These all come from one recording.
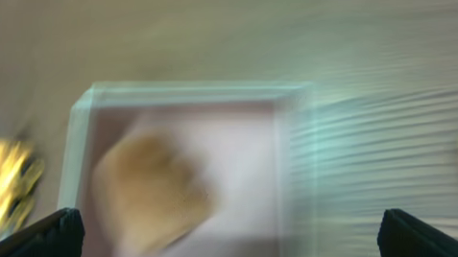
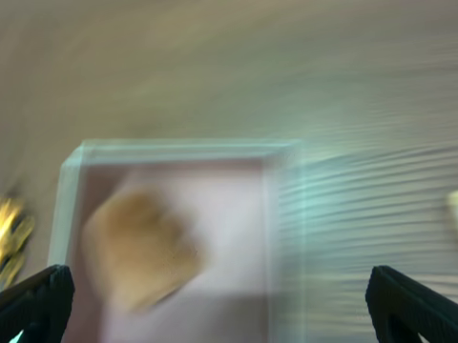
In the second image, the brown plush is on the left.
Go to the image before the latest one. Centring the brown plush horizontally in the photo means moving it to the right.
